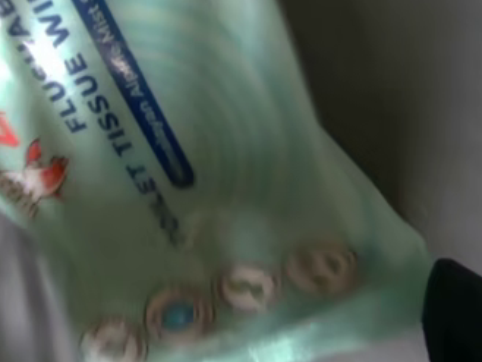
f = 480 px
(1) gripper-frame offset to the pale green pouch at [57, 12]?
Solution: Left by 0.021 metres; up by 0.054 metres; forward by 0.005 metres.
